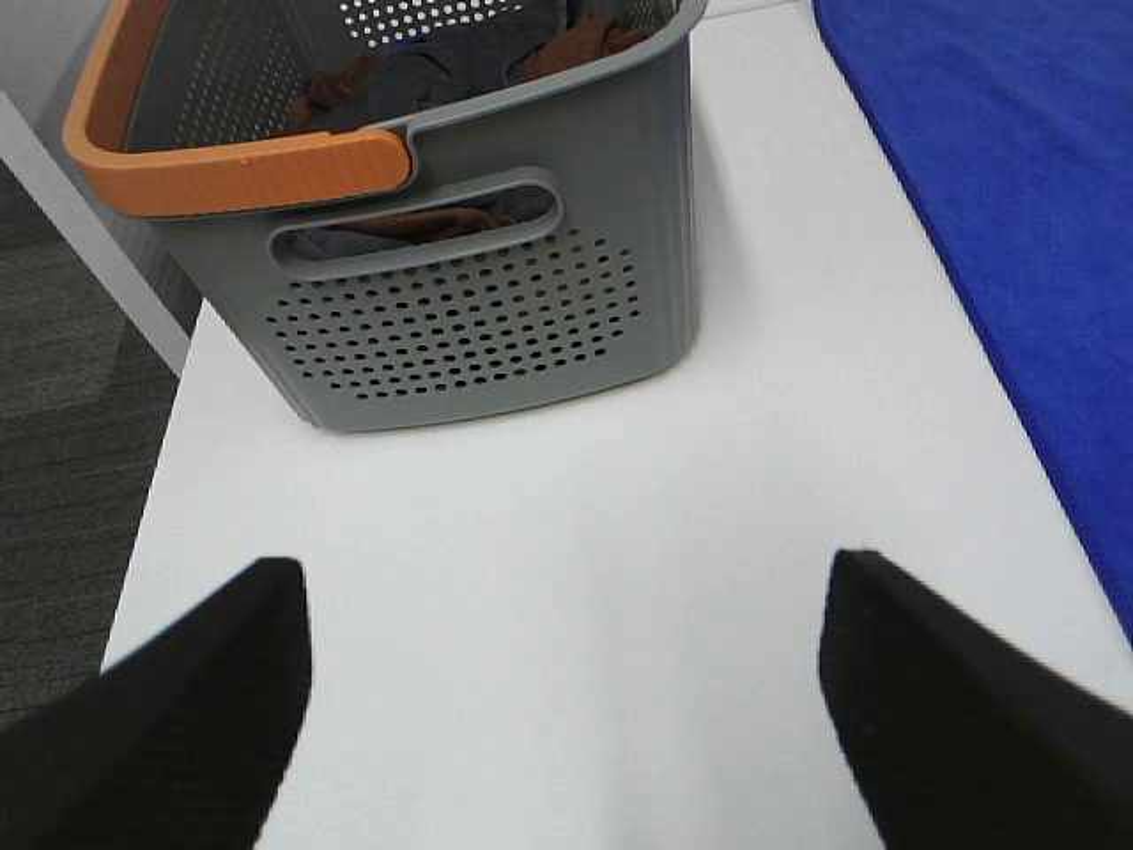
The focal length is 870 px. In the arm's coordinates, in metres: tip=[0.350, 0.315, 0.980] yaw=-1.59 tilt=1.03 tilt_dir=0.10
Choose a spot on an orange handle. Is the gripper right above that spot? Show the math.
Orange handle: pixel (213, 153)
Where the gripper would land: below the picture
Gap right in the picture ≈ -0.142 m
Gap up in the picture ≈ 0.215 m
Picture right, in the arm's axes = (cos(yaw), sin(yaw)) = (cos(-1.59), sin(-1.59)) = (-0.019, -1.000)
Picture up, in the arm's axes = (-sin(yaw), cos(yaw)) = (1.000, -0.019)
Move = gap right × picture right + gap up × picture up = -0.142 × (-0.019, -1.000) + 0.215 × (1.000, -0.019) = (0.218, 0.138) m
New position = tip + move = (0.350, 0.315) + (0.218, 0.138) = (0.568, 0.453) m
Length of the move = √(0.218² + 0.138²) = 0.258 m
Lined up (within 0.02 m)? 0.258 ≥ 0.02, so no
